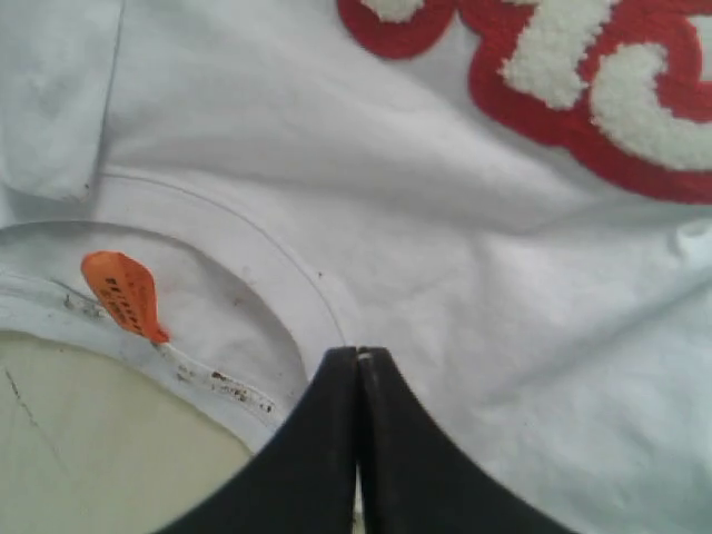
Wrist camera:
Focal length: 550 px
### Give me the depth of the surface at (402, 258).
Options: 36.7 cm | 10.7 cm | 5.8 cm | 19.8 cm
19.8 cm

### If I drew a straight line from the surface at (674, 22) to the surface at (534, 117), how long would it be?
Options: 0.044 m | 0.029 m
0.044 m

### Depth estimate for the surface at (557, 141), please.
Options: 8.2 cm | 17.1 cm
17.1 cm

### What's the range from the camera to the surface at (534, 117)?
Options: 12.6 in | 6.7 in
6.7 in

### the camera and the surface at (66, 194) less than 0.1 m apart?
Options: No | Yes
No

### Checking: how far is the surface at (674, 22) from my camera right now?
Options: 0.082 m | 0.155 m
0.155 m

